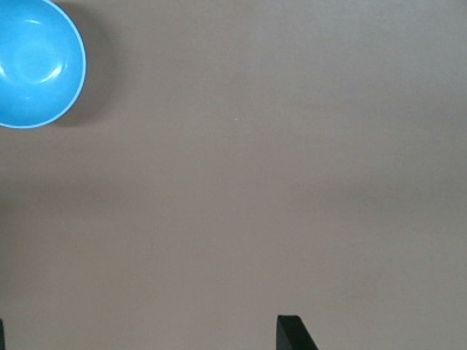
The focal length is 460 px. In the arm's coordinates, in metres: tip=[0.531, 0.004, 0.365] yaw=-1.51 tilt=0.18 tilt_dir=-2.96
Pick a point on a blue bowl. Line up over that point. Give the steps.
Blue bowl: at (17, 61)
Where the gripper would land: (154, 119)
Gap right in the image: about -0.146 m
Gap up in the image: about 0.071 m
Image right, in the arm's axes = (cos(yaw), sin(yaw)) = (cos(-1.51), sin(-1.51)) = (0.061, -0.998)
Image up, in the arm's axes = (-sin(yaw), cos(yaw)) = (0.998, 0.061)
Move = gap right * image right + gap up * image up = -0.146 * (0.061, -0.998) + 0.071 * (0.998, 0.061) = (0.062, 0.150) m
New position = tip + move = (0.531, 0.004) + (0.062, 0.150) = (0.593, 0.154) m
Distance to move = sqrt(0.062^2 + 0.150^2) = 0.162 m
Lined up before the move (within 0.02 m)? 0.162 >= 0.02, so no
